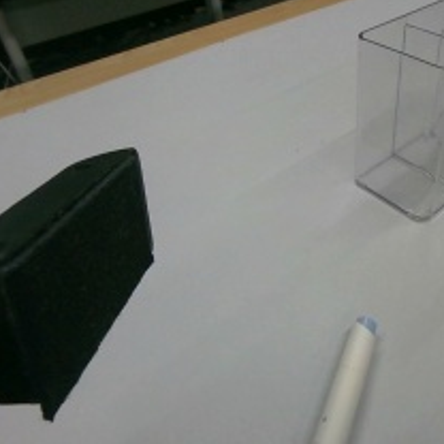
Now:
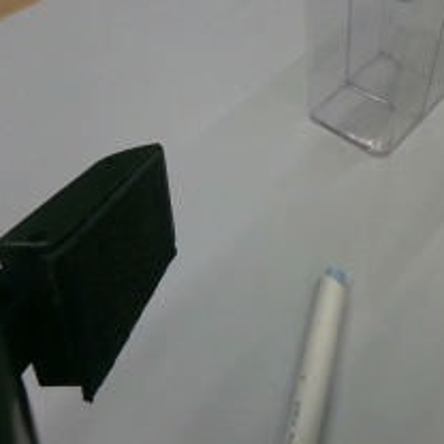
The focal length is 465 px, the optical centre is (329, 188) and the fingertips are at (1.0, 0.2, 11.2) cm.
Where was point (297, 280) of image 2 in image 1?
[327, 330]
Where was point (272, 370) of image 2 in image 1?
[293, 411]
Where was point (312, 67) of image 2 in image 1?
[361, 138]
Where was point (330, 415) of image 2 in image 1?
out of view
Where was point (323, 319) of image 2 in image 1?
[350, 363]
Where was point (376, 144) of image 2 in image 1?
[417, 209]
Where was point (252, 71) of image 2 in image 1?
[305, 141]
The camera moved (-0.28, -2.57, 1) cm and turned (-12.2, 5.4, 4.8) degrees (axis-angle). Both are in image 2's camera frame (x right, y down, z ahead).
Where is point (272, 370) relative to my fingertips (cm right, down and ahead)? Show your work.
In image 1: (293, 411)
Lens distortion: small
With the camera's turn undone = (293, 411) rotated by (12.2, -5.4, -4.8) degrees = (266, 304)
Disparity in y = 304 - 370 = -66 px
Pixels from centre = 304 - 188 = 116 px
Depth = (focal length * move down - pixels from centre * move ahead) / disparity = (465 * (-2.57) - 116 * 1) / (-66) = (-1195.05 - 116) / (-66) = -1311.05 / (-66) = 19.9 cm
Right of the camera = (x - centre x) * depth / focal length = (272 - 329) * 19.9 / 465 = -2.4 cm
Down from the camera = (y - centre y) * depth / focal length = (370 - 188) * 19.9 / 465 = 7.8 cm
Offset = (right, down, depth) - fingertips = (-2.4, 7.8, 19.9) - (1.0, 0.2, 11.2) = (-3.4, 7.6, 8.7) cm
If I closed now, would that point be between the fingertips? no
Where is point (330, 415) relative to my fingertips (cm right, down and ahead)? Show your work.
In image 1: out of view, so can't triangulate
Depth by eye ≈ 19.2 cm
Right of the camera = (x - centre x) * depth / focal length = (330 - 329) * 19.2 / 465 = 0.0 cm
Down from the camera = (y - centre y) * depth / focal length = (415 - 188) * 19.2 / 465 = 9.4 cm
Offset = (right, down, depth) - fingertips = (0.0, 9.4, 19.2) - (1.0, 0.2, 11.2) = (-1.0, 9.2, 8.0) cm
If I closed now, would that point be between the fingertips? no
